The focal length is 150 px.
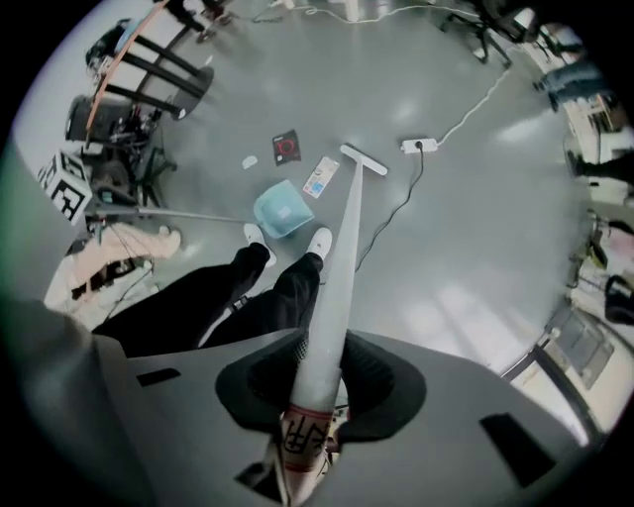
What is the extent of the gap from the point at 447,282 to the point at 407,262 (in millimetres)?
320

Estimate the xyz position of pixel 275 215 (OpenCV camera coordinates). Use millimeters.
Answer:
(-244, -221, 820)

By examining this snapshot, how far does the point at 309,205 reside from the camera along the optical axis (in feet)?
2.554

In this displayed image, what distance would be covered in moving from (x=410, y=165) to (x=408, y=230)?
0.341 meters

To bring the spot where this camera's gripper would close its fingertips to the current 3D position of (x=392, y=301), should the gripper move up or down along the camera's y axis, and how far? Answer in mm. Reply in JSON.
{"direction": "down", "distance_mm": 237}

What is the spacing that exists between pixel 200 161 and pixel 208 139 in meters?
0.174

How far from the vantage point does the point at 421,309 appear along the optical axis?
817mm

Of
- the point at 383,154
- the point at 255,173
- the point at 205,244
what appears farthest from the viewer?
the point at 205,244

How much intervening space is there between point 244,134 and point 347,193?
74.6 centimetres

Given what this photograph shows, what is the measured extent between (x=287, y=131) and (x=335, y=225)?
0.600m

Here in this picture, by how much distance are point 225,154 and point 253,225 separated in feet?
1.722

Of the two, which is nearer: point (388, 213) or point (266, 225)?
point (388, 213)

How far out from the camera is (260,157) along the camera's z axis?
0.749 m

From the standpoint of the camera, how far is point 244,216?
857 millimetres

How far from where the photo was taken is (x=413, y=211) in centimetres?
69.5

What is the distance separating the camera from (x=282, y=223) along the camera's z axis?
826 millimetres

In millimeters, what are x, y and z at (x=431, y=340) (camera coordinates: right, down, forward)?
(832, 637, 860)

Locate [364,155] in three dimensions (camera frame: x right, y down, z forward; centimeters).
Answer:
(22.1, -48.1, 63.9)

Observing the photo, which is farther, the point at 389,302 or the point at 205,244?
the point at 205,244

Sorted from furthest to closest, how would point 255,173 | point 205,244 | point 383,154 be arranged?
1. point 205,244
2. point 255,173
3. point 383,154

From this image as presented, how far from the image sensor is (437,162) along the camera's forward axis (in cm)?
60.3

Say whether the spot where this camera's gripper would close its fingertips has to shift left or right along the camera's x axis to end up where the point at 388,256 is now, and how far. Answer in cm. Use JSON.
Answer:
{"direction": "right", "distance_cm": 39.1}

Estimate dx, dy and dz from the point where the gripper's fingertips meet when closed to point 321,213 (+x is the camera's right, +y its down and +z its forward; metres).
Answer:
(0.021, -0.270, 0.673)

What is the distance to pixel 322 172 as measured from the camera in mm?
724

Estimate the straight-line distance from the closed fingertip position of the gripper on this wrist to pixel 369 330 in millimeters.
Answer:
991

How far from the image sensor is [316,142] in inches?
26.97

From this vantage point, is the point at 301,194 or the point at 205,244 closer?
the point at 301,194
